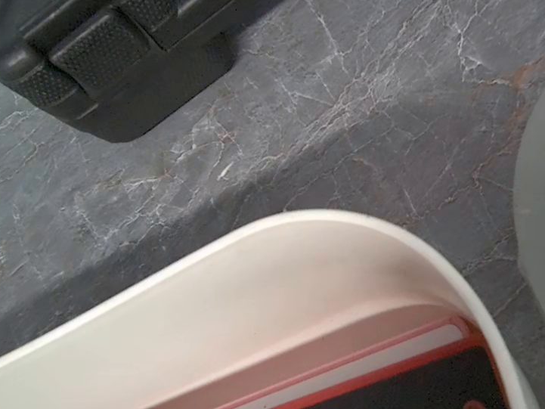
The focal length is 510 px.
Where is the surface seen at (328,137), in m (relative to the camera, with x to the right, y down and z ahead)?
(0.024, -0.026, 0.213)

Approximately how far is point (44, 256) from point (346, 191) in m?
0.151

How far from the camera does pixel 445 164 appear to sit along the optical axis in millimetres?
182

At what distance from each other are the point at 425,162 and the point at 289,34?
0.092 m

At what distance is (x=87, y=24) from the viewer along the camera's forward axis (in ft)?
0.698

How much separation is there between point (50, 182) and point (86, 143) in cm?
2.5

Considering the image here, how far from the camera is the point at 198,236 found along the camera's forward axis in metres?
0.231

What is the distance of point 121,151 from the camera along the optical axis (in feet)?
0.887

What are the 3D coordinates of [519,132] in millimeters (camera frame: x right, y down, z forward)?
(89, -25, 170)

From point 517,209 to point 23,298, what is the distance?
0.232 m

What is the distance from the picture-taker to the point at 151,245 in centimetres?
24.2

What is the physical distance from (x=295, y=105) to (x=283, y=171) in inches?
1.12

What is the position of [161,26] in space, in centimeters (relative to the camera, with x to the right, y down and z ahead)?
(-3.9, -6.3, 21.5)

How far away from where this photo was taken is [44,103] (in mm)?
231

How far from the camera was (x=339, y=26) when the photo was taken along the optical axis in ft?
0.747

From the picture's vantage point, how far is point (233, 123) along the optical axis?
0.241 metres

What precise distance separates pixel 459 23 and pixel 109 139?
163 millimetres

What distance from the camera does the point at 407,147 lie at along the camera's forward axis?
19.2 cm
